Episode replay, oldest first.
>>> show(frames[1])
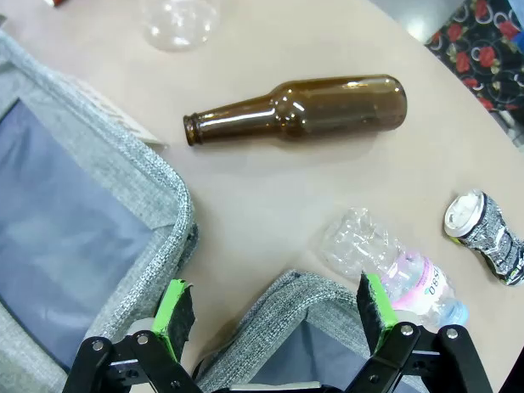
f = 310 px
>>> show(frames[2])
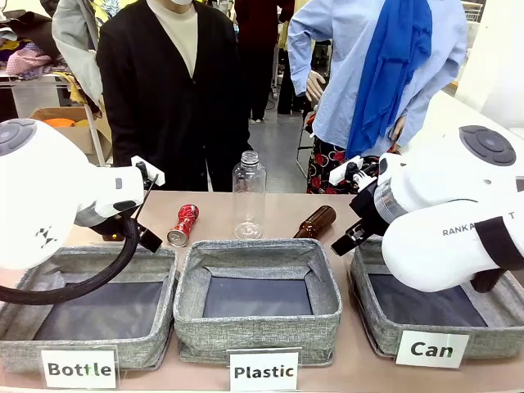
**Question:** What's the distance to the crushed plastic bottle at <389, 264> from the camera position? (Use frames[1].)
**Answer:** 26.5 cm

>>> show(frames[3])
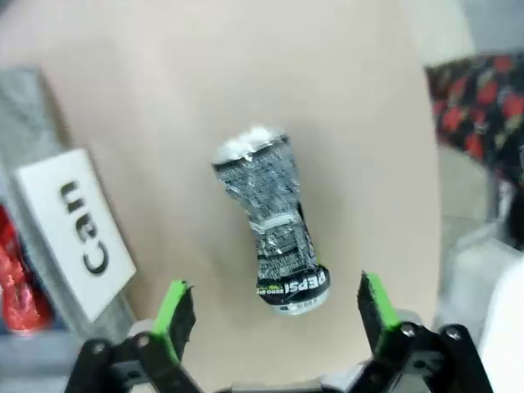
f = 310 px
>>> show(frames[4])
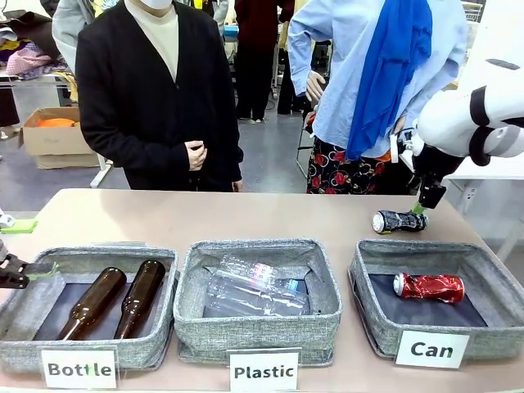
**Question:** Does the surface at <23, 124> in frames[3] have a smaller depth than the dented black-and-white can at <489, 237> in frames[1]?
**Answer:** Yes

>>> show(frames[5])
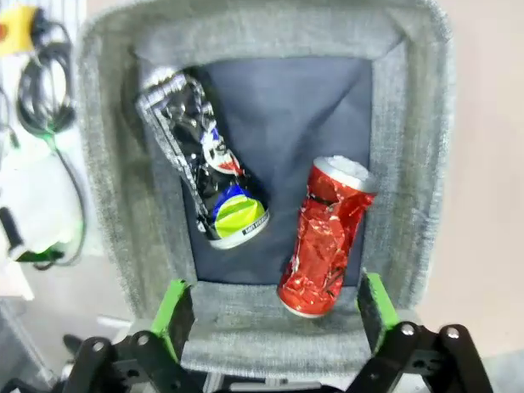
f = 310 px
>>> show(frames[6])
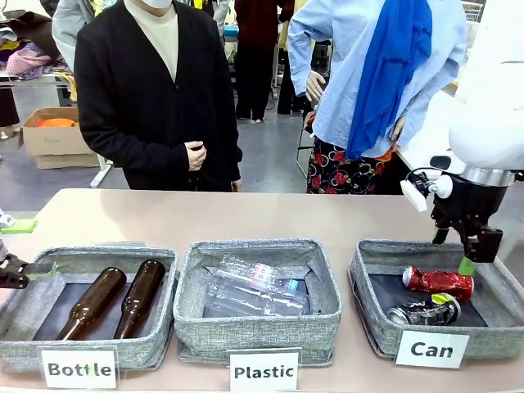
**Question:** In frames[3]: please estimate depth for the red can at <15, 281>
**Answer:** 18.3 cm

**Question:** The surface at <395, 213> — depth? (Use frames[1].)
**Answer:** 28.2 cm

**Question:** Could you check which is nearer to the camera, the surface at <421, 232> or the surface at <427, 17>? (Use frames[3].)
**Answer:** The surface at <421, 232>

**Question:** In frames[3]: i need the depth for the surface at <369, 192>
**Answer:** 26.1 cm

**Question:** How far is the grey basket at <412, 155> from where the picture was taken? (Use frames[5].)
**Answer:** 20.2 cm

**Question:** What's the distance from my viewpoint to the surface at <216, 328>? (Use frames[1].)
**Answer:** 24.5 cm

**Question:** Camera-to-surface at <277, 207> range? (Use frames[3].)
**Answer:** 20.3 cm

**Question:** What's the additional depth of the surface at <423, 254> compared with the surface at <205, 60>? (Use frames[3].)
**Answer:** 7.3 cm

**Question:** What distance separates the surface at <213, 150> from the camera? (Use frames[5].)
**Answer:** 22.3 cm

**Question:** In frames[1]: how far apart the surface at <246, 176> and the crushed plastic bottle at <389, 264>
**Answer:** 15.5 cm

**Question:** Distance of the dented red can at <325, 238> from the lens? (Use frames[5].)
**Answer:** 20.9 cm

